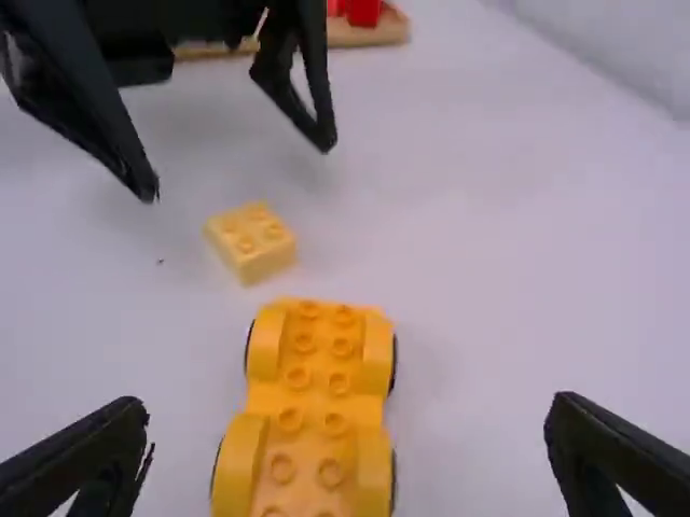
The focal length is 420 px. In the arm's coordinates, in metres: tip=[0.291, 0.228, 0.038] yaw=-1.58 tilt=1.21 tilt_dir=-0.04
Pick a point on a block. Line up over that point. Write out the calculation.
Block: at (250, 237)
Where the gripper would land: (334, 489)
Error right in the picture ~ -0.043 m
Error up in the picture ~ 0.112 m
Picture right, in the arm's axes = (cos(yaw), sin(yaw)) = (cos(-1.58), sin(-1.58)) = (-0.009, -1.000)
Picture up, in the arm's axes = (-sin(yaw), cos(yaw)) = (1.000, -0.009)
Move = error right * picture right + error up * picture up = -0.043 * (-0.009, -1.000) + 0.112 * (1.000, -0.009) = (0.112, 0.042) m
Target = tip + move = (0.291, 0.228) + (0.112, 0.042) = (0.403, 0.270) m
Length of the move = sqrt(0.112**2 + 0.042**2) = 0.120 m
Already lined up (within 0.02 m)? 0.120 >= 0.02, so no
